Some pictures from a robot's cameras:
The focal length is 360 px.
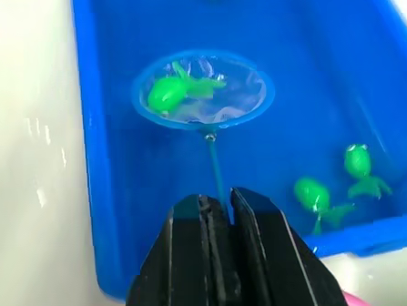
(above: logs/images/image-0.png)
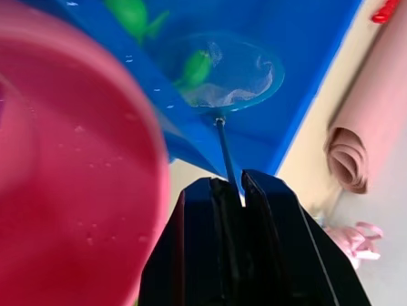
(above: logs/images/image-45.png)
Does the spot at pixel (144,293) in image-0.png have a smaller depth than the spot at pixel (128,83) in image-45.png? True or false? true
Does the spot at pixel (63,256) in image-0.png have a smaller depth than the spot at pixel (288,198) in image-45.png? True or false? false
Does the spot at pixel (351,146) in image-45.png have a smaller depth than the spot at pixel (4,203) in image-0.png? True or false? false
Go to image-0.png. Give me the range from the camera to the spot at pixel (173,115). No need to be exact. ~196mm
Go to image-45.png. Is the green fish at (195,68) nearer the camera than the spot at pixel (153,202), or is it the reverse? the spot at pixel (153,202)
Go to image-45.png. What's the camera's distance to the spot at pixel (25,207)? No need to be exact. ~154mm
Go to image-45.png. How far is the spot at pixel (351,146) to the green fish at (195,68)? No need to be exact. ~365mm
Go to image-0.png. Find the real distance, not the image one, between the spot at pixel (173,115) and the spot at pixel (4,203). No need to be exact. ~140mm
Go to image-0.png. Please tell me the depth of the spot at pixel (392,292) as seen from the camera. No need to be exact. ~213mm
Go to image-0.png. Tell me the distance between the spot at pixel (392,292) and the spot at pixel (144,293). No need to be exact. ~206mm
